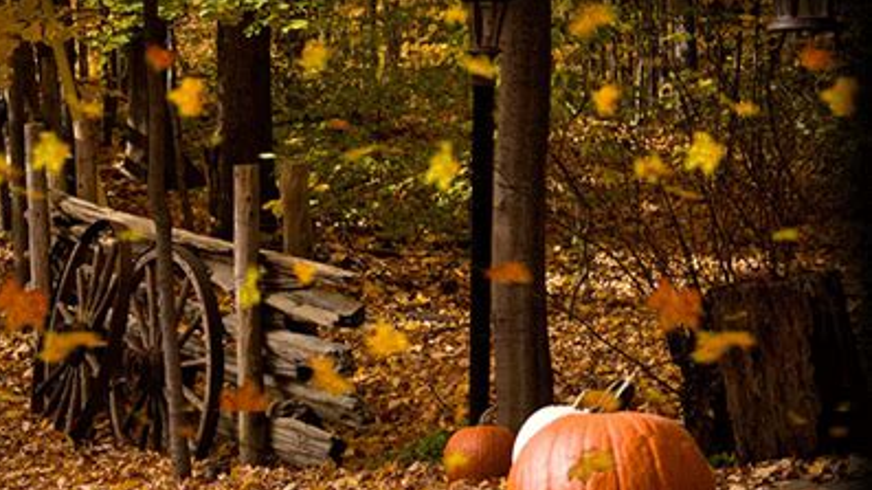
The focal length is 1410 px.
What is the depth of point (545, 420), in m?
6.031
